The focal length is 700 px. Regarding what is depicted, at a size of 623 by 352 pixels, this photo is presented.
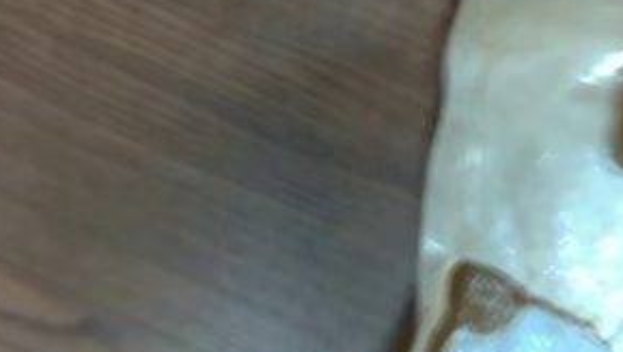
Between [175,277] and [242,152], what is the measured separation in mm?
49

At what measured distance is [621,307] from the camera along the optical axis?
0.588 ft

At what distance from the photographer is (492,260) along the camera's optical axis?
18.8 centimetres

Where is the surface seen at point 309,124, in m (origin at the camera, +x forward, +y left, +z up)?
(0.208, 0.000, 0.015)

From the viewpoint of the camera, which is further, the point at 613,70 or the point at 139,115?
the point at 139,115

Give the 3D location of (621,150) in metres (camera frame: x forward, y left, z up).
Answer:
(0.165, -0.075, 0.006)

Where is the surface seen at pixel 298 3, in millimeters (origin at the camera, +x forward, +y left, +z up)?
(199, 3, 49)

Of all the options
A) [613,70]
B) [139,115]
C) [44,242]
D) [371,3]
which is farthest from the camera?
[44,242]

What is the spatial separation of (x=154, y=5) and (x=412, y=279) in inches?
4.44

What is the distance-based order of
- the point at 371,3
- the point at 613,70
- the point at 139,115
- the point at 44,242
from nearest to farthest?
the point at 613,70 → the point at 371,3 → the point at 139,115 → the point at 44,242

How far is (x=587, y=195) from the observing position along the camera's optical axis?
0.558 ft

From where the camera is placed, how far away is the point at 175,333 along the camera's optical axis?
237 mm

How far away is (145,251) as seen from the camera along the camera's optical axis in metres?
0.232

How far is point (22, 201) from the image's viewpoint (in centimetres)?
23.7

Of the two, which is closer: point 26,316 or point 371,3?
point 371,3

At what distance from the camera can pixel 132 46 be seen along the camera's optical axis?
0.702 ft

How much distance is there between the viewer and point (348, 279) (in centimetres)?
21.8

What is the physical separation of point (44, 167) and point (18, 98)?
0.077 feet

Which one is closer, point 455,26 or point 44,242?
point 455,26

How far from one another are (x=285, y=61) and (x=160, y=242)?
2.86 inches

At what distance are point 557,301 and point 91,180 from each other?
0.482ft

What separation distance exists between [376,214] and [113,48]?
0.094m

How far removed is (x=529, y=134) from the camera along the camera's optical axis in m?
0.174
